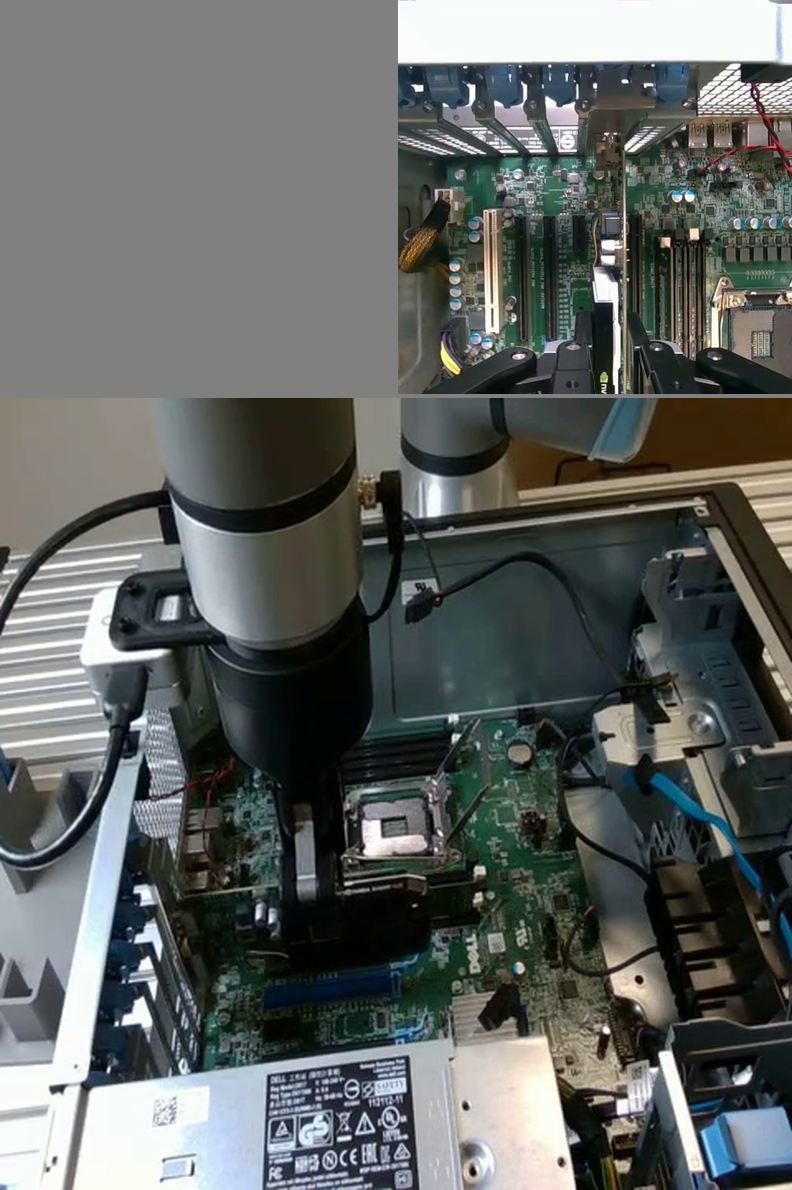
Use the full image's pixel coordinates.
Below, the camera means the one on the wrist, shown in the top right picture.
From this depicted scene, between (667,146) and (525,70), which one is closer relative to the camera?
(525,70)

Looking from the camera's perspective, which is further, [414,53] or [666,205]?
[666,205]

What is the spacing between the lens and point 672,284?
0.239m

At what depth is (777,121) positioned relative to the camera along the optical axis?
215 millimetres

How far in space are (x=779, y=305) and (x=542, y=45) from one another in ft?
0.824

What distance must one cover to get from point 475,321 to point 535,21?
210mm

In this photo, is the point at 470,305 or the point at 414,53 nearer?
the point at 414,53

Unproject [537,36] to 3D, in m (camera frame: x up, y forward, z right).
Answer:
(0.042, 0.084, -0.015)

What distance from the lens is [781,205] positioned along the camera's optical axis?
9.66 inches

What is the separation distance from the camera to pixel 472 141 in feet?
0.582

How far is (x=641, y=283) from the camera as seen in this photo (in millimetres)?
236

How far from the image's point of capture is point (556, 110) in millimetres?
130

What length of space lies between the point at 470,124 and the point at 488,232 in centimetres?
9.7

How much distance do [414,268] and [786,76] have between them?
19.3cm

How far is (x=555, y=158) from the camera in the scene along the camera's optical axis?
237mm

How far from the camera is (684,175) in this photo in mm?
242

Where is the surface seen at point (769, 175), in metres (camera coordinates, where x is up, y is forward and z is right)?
(0.016, 0.246, 0.131)

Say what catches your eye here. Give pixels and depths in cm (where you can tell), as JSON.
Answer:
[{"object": "gpu", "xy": [605, 299]}, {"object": "board", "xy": [536, 189], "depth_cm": 23.6}, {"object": "case wall", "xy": [568, 34], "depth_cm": 8.4}]
